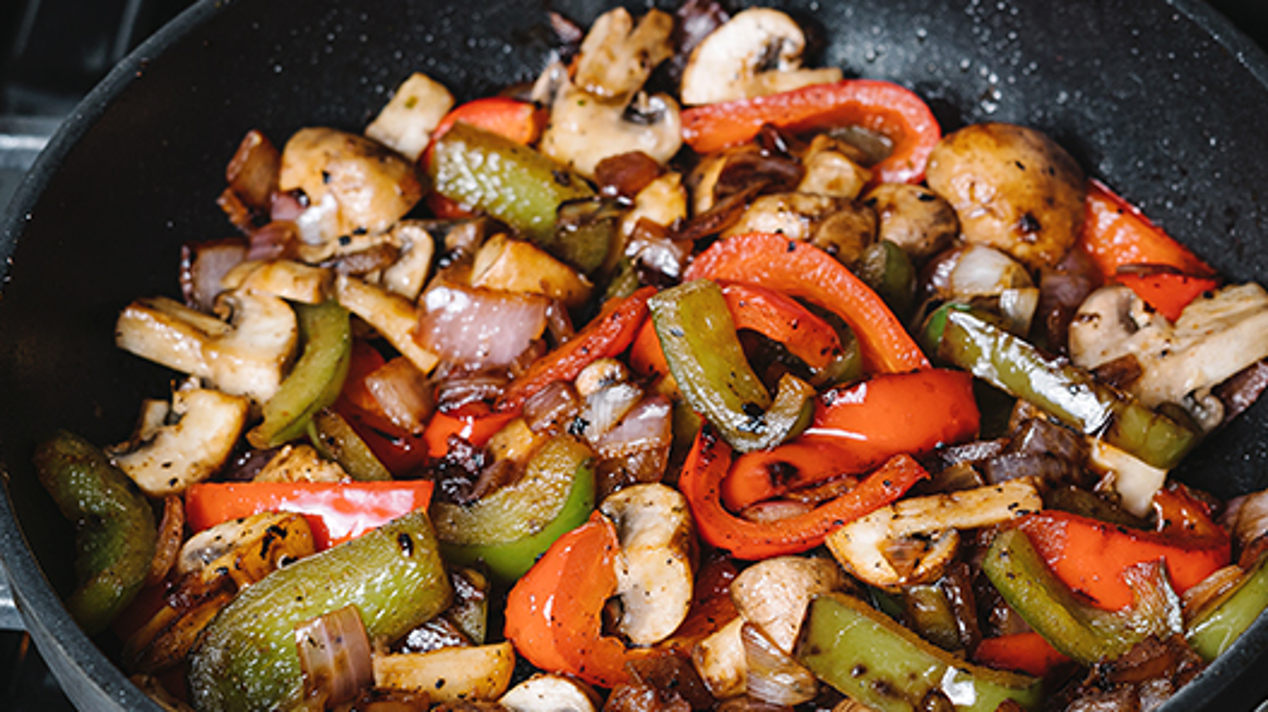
The sliced mushroom located at (925, 532) is at a depth of 0.476 metres.
The green bell pepper strip located at (1055, 386) is at a depth of 0.501 metres.
Pixel (621, 525) is at a depth of 0.481 metres.
Pixel (354, 176) is at a depth of 0.533 metres.
Pixel (282, 398) is at a depth of 0.503 metres.
